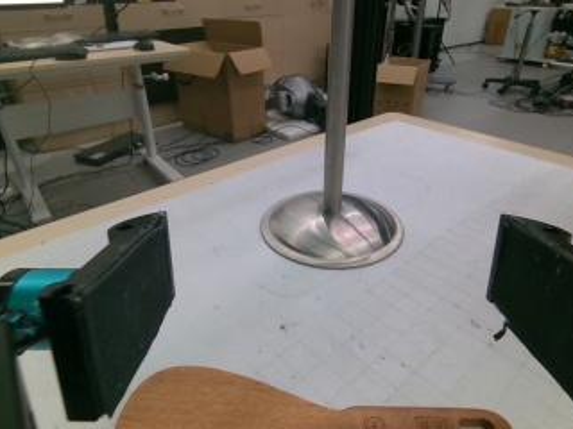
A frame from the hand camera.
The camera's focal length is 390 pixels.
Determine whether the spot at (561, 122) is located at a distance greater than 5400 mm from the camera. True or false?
False

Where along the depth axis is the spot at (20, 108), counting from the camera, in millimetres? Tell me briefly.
The spot at (20, 108) sits 1647 mm from the camera.

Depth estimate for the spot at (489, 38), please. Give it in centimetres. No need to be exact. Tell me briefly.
The distance from the camera to the spot at (489, 38) is 535 cm.

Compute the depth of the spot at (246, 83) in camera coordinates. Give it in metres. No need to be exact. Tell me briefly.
In this image, the depth of the spot at (246, 83) is roughly 2.28 m.

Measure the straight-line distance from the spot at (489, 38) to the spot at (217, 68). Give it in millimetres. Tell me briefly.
The real-world distance between the spot at (489, 38) and the spot at (217, 68) is approximately 4871 mm.

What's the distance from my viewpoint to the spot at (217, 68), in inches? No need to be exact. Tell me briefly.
The spot at (217, 68) appears at a camera distance of 82 in.

